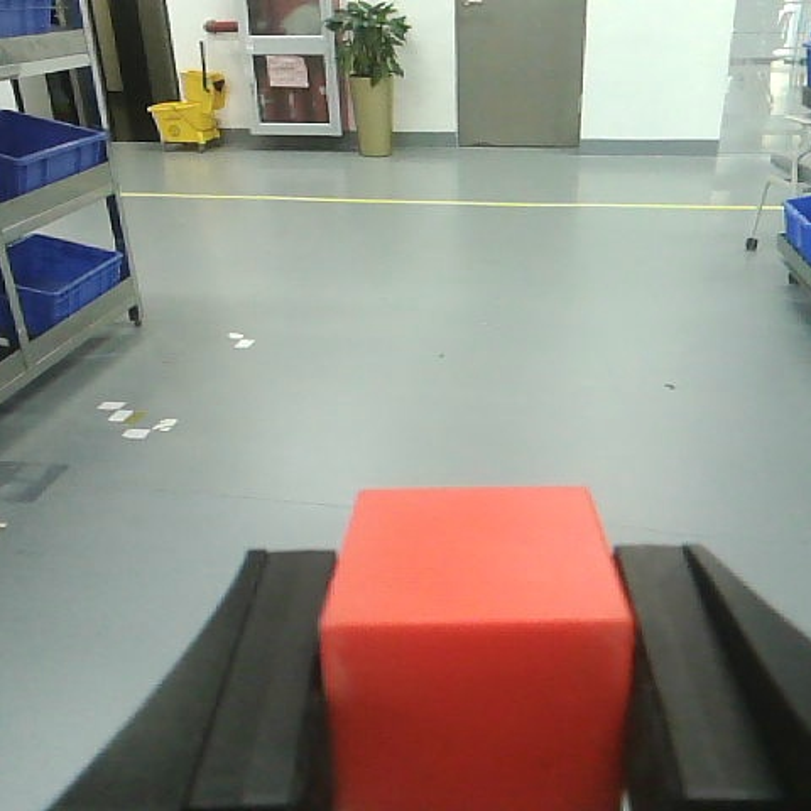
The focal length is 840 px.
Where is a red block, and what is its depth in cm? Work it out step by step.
Position in the image: (478, 629)
Endpoints: (321, 649), (632, 649)
Size in pixels = 632 - 321 = 311 px
True size ≈ 3.4 cm
Depth = focal length × true size / size in pixels = 840 × 3.4 / 311 = 9.2 cm
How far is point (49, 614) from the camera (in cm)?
160.2
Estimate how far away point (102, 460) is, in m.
2.11
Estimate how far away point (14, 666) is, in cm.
148.3
